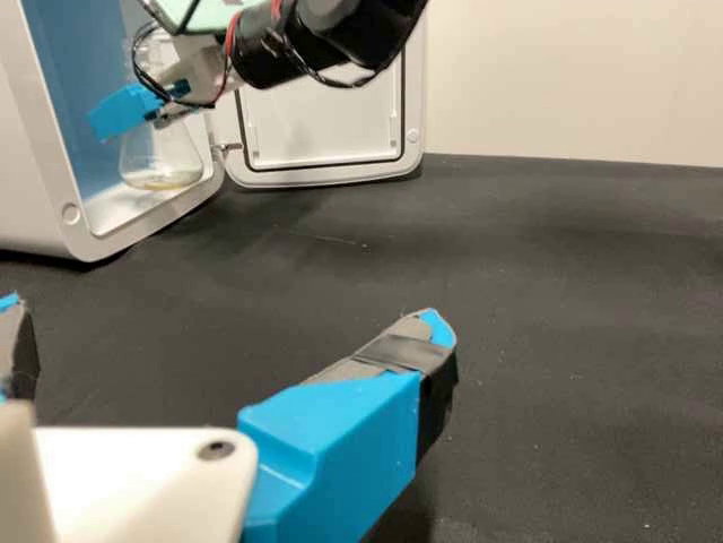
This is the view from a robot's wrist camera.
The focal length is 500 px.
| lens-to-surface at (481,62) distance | 728 millimetres. |
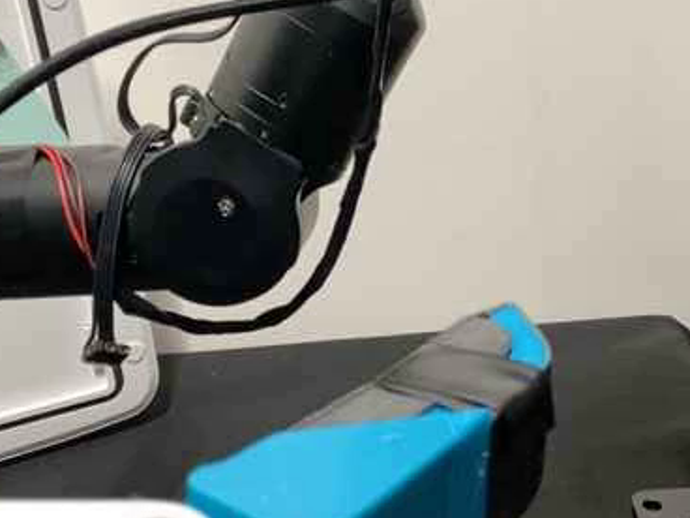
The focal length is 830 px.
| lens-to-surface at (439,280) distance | 745 millimetres. |
